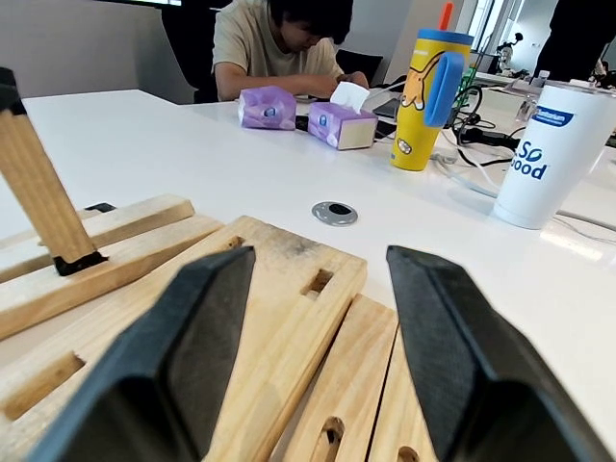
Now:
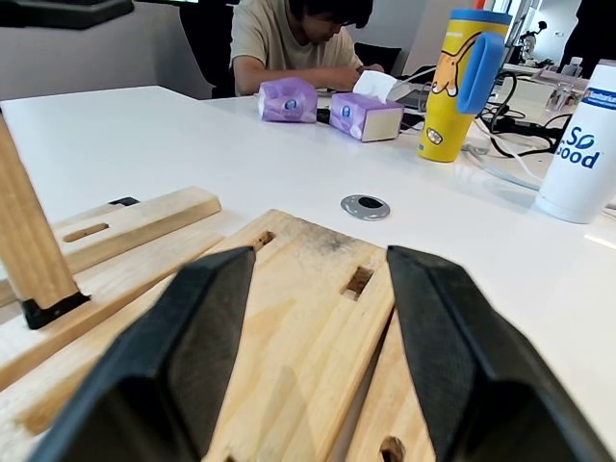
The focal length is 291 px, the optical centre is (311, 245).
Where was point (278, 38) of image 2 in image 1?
[260, 46]
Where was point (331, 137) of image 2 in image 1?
[309, 144]
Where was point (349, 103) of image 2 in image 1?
[326, 112]
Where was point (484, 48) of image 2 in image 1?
[446, 67]
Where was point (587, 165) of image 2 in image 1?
[536, 176]
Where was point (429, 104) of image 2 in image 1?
[399, 116]
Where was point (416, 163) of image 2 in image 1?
[388, 171]
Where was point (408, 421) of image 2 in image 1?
[350, 403]
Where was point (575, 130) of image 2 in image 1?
[525, 144]
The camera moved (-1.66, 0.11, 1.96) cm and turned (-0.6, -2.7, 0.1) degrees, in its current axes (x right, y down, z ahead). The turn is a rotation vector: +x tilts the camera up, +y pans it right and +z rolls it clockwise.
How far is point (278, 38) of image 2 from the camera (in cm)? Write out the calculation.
Match in image 1: (260, 46)
Lens distortion: small
Corrected for the turn = (260, 46) rotated by (0.6, 2.7, -0.1) degrees = (273, 43)
Parallax in x = 273 − 278 = -5 px, too small to triangulate
Depth ≈ 96.8 cm
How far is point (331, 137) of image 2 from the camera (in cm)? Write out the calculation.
Match in image 1: (309, 144)
Lens distortion: small
Corrected for the turn = (309, 144) rotated by (0.6, 2.7, -0.1) degrees = (323, 140)
Parallax in x = 323 − 331 = -8 px, too small to triangulate
Depth ≈ 57.0 cm
